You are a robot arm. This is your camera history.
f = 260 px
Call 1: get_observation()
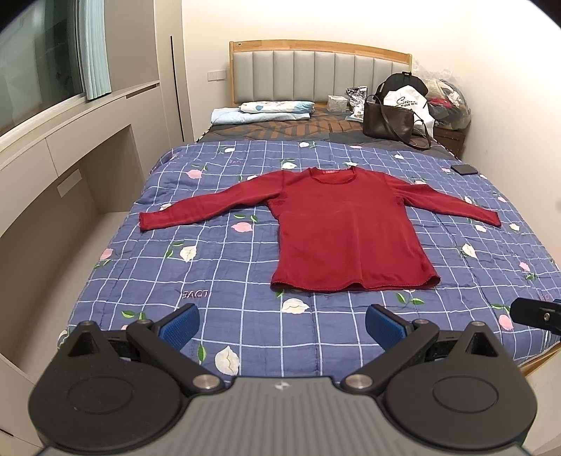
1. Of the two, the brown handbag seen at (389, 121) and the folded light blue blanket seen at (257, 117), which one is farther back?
The folded light blue blanket
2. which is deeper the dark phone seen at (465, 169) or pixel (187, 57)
Pixel (187, 57)
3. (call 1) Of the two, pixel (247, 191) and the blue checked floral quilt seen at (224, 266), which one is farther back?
Pixel (247, 191)
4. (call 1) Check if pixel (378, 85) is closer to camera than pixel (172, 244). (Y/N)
N
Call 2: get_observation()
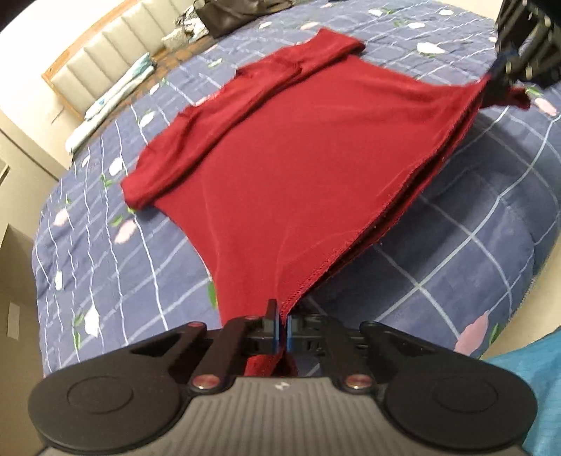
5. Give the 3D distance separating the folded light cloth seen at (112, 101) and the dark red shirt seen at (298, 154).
1.31 meters
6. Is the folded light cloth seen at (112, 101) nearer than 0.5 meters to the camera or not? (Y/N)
N
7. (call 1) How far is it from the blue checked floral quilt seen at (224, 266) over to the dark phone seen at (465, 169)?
1.17 meters
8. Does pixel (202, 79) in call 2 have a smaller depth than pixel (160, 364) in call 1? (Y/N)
N
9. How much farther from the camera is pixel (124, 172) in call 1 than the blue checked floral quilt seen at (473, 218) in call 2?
1.26 meters
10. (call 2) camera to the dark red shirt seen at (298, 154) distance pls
0.27 meters
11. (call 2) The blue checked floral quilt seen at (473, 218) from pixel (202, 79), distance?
0.65 meters
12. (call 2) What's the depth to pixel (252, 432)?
0.04 meters
